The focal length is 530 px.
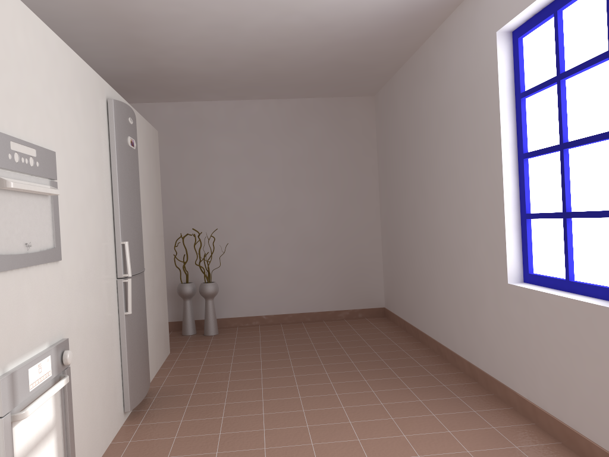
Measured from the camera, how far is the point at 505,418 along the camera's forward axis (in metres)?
2.86

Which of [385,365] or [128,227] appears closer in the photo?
[128,227]

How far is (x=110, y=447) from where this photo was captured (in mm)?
2744

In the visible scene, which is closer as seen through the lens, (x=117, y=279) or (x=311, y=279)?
(x=117, y=279)

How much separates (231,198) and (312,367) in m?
2.43

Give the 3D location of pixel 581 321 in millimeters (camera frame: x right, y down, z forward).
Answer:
(1231, 410, 2340)

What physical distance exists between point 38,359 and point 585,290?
92.2 inches

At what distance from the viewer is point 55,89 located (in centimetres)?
227

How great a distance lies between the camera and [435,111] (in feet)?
13.3

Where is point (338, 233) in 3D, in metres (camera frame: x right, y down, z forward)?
(0.38, 0.06, 5.95)

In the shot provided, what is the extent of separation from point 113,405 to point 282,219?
328 cm

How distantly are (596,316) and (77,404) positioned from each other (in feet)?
7.48

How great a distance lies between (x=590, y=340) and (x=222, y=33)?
3.01m

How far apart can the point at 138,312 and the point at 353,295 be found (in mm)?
3110

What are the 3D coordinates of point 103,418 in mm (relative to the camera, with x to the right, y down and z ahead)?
(-1029, 971, 2696)

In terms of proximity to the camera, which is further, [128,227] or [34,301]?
[128,227]

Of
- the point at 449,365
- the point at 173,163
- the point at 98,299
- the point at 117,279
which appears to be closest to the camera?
the point at 98,299

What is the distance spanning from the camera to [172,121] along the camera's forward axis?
577 cm

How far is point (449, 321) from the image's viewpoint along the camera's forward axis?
13.1 feet

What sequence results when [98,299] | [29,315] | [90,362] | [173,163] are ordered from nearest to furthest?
[29,315]
[90,362]
[98,299]
[173,163]

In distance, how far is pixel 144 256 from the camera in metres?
3.88

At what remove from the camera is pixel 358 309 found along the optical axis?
598 centimetres

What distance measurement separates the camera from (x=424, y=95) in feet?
14.0
